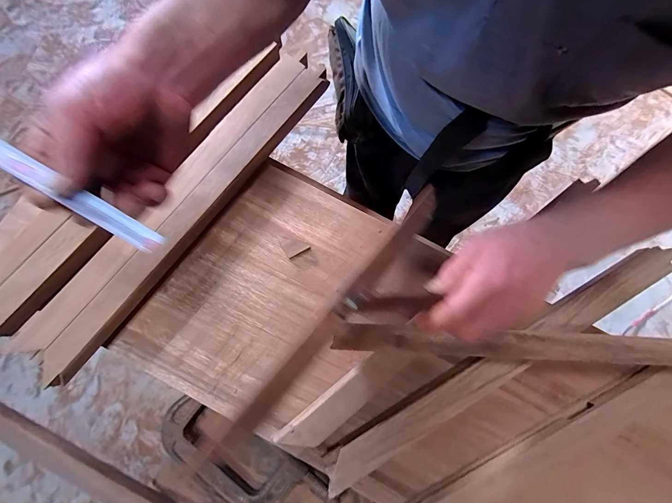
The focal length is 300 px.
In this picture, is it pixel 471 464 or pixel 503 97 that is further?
pixel 471 464

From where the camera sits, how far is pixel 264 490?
41.8cm

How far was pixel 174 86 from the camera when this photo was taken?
233mm

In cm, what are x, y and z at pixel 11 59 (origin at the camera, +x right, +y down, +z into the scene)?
(-133.4, -79.5, 125.0)

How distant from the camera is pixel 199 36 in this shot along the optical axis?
0.797ft

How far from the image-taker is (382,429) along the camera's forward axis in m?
0.338

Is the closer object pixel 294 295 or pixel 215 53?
pixel 215 53

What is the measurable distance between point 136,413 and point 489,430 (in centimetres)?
117.4

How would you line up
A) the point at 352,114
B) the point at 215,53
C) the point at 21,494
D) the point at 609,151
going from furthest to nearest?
the point at 609,151
the point at 21,494
the point at 352,114
the point at 215,53

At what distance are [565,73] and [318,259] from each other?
298 millimetres

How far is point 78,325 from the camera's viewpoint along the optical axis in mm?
346

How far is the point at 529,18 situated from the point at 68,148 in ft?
1.021

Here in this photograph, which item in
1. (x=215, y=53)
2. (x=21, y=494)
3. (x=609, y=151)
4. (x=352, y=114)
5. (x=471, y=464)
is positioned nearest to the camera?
(x=215, y=53)

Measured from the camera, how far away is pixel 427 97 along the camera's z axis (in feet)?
1.107

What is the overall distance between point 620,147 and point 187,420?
1757 millimetres

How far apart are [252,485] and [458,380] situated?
12.23 inches

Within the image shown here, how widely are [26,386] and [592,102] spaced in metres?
1.642

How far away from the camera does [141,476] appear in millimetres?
1000

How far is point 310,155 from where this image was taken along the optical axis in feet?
4.248

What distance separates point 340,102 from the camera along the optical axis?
1.614ft

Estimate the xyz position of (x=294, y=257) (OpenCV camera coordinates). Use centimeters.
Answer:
(-5.3, 0.7, 39.2)

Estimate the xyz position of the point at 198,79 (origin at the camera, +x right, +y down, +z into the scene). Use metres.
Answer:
(-0.112, -0.140, 0.245)

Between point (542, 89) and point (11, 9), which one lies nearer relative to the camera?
point (542, 89)
